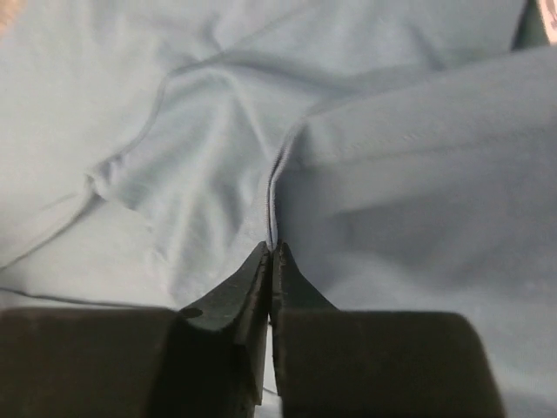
Q1. Please report the distance between the lens and the t-shirt near 418,200. In millimeters, please. Number only.
A1. 134

Q2. Guess how far the surface at 157,189 is from the lens. In millimeters, please. Number only.
A2. 204

Q3. Tell me the distance between the camera and the surface at 332,227. In millimeters, please. Number only.
A3. 155

